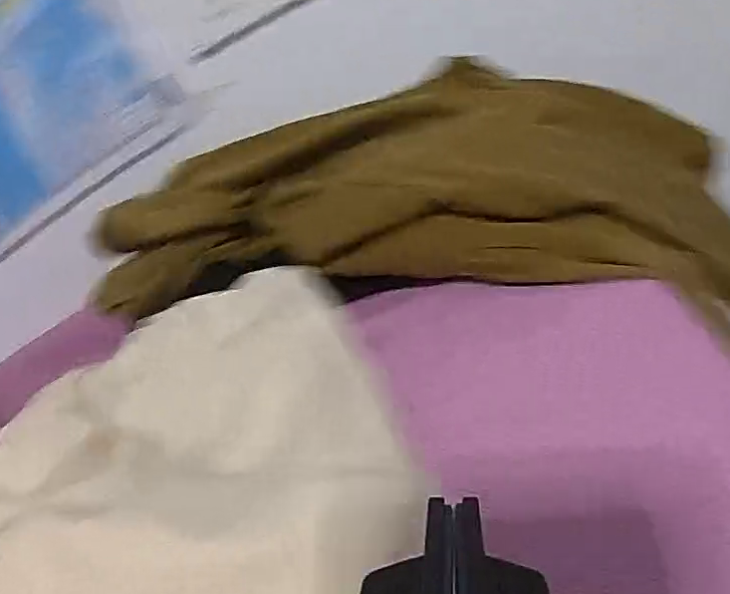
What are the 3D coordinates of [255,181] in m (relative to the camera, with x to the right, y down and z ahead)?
(-0.082, -0.086, 0.447)

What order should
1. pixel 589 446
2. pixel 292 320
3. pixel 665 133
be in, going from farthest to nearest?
pixel 665 133 > pixel 292 320 > pixel 589 446

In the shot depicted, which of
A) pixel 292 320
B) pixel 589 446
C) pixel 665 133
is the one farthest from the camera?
pixel 665 133

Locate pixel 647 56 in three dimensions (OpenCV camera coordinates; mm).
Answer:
(248, -228, 486)

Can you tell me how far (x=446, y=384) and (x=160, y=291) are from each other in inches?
10.01

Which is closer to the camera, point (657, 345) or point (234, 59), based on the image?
point (657, 345)

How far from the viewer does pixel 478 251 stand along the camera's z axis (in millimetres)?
319

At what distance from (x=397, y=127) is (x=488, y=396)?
0.23 m

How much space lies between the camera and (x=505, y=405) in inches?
9.59

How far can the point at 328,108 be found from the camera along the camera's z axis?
0.52 m

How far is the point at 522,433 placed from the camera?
22.6 centimetres

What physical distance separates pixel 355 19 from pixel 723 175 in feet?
1.27

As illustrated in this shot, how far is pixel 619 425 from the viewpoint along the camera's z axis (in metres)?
0.20

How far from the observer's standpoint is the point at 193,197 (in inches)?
17.56

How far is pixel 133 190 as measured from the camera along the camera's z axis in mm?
544

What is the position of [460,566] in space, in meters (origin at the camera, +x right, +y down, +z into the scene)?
(0.015, 0.043, 0.091)

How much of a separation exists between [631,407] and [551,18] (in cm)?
39.7

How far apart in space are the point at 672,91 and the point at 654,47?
0.05 metres

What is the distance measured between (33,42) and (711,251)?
57.3 cm

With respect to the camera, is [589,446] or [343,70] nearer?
[589,446]

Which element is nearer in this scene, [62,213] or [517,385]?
[517,385]

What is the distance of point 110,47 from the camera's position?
482mm

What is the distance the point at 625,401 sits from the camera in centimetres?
21.3
